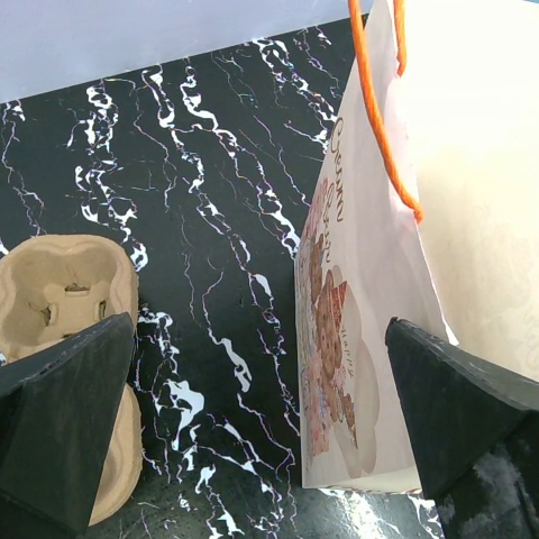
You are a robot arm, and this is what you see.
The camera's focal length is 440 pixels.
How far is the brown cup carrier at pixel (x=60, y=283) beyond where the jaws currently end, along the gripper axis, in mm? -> 155 millimetres
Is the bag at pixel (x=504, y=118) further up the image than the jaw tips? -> yes
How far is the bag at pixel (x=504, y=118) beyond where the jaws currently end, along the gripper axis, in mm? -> 156 millimetres
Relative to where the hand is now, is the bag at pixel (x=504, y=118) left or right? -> right
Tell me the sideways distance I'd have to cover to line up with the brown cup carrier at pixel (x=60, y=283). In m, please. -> left by 0.179 metres
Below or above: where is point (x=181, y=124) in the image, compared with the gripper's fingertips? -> above
